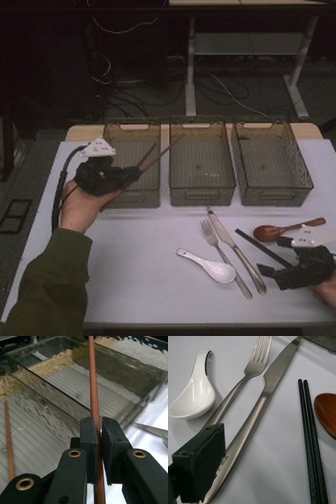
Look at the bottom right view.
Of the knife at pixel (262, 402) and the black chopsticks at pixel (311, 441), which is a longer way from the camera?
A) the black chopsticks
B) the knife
B)
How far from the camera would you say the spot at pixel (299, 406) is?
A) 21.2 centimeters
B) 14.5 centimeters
B)
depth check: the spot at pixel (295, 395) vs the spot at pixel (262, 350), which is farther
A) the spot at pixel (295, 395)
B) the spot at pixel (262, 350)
B)
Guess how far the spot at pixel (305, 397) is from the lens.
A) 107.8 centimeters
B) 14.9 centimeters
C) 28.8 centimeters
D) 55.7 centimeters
B)
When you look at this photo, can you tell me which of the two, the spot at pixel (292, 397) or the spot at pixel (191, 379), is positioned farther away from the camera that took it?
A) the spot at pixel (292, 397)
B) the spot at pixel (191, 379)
B)
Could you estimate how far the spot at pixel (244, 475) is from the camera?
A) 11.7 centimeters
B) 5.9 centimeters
A)
